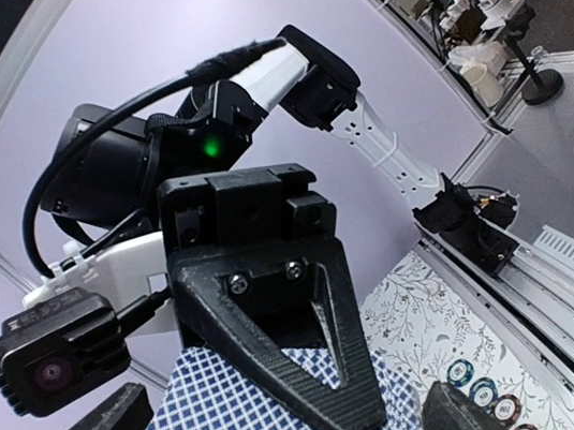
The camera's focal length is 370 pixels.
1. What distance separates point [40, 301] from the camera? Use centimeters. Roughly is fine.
12 cm.
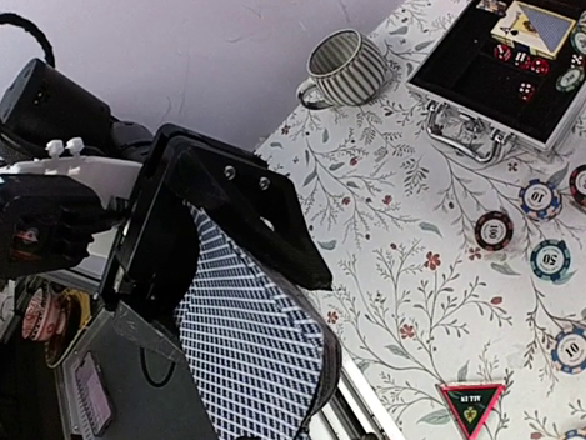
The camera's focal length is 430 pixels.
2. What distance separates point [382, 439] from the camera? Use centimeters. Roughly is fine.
37 cm.
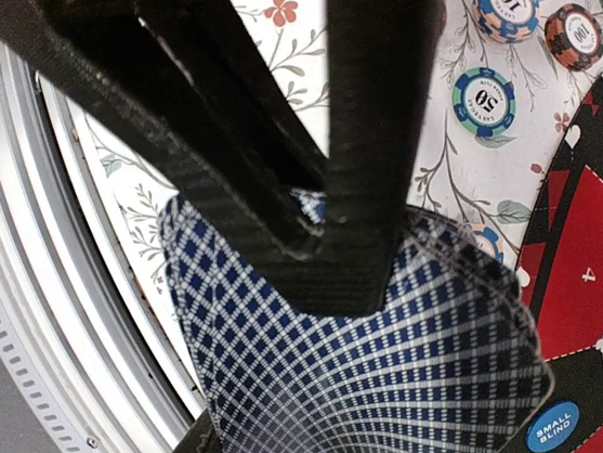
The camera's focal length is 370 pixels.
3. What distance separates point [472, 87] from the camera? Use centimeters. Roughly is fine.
18 cm.
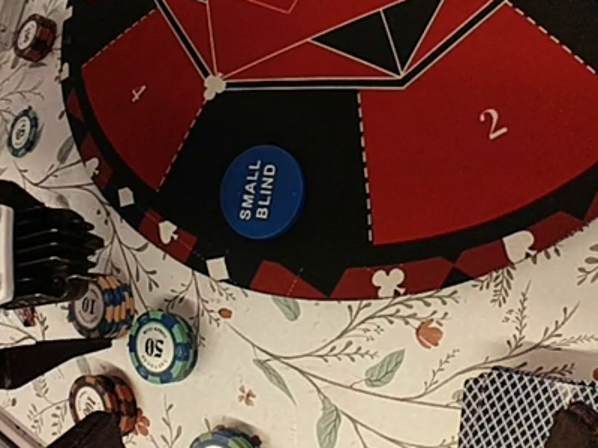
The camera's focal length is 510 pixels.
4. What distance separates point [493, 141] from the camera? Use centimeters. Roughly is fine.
21 cm.
